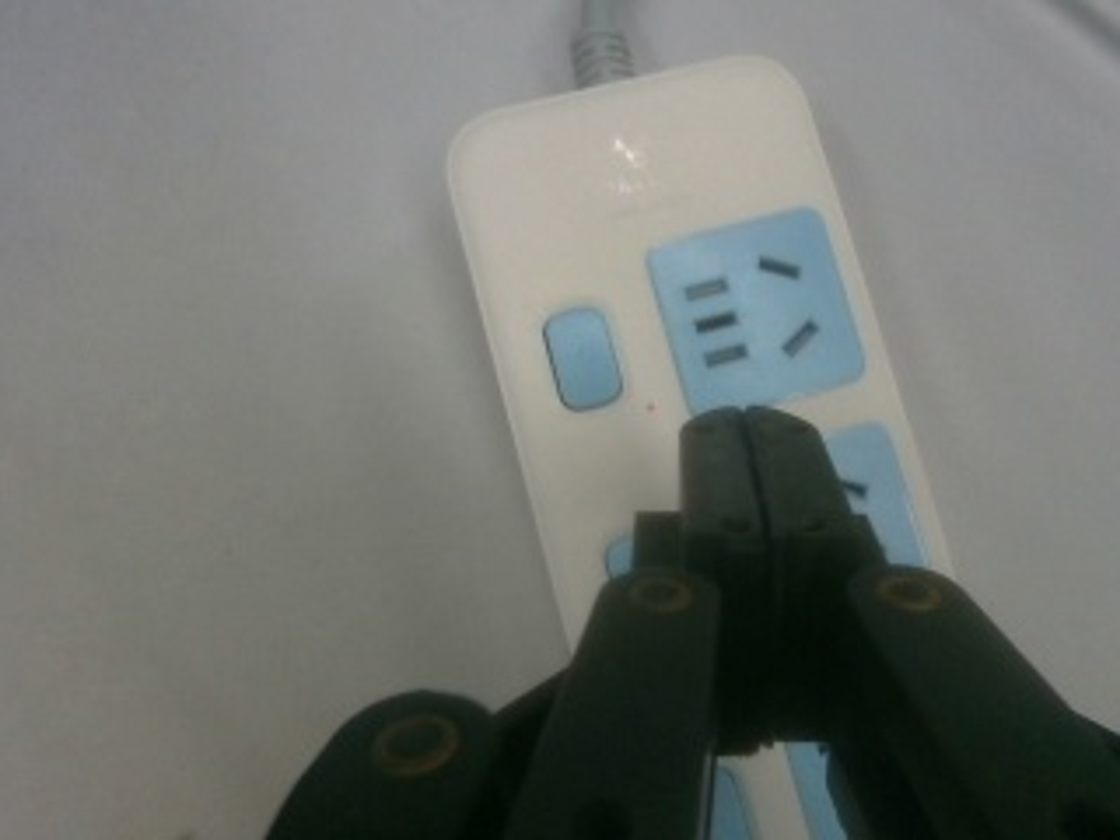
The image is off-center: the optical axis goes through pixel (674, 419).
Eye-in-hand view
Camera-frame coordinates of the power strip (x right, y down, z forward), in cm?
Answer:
(-0.2, -3.0, 14.0)
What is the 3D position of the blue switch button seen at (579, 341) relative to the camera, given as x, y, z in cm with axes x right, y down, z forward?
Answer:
(-1.7, -1.4, 13.7)
